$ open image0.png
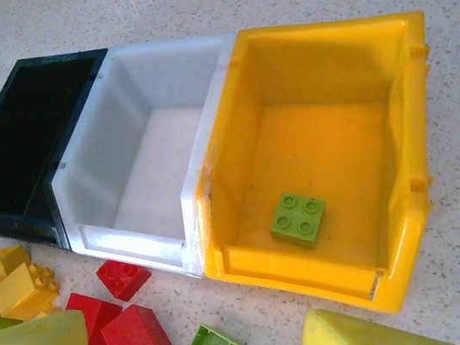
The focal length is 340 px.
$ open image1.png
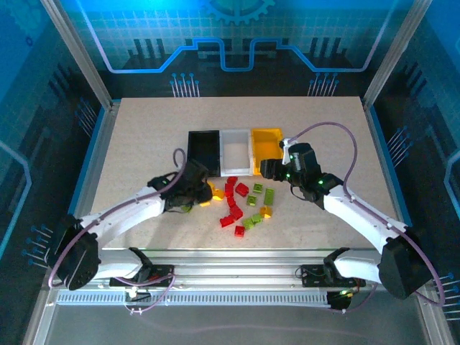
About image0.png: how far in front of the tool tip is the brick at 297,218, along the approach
~0.139 metres

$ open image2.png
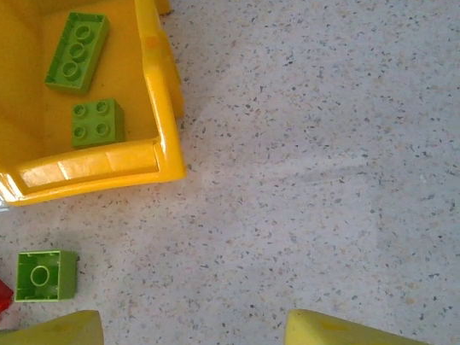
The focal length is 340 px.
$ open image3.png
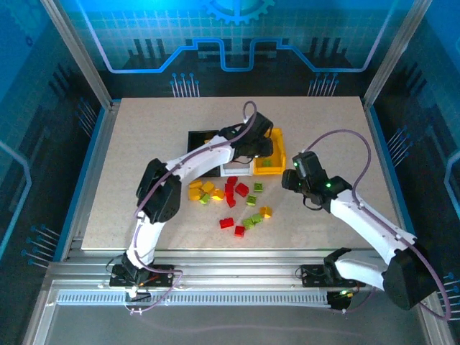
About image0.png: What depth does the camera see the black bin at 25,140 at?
~0.359 metres

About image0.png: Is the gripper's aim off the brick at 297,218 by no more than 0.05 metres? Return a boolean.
False

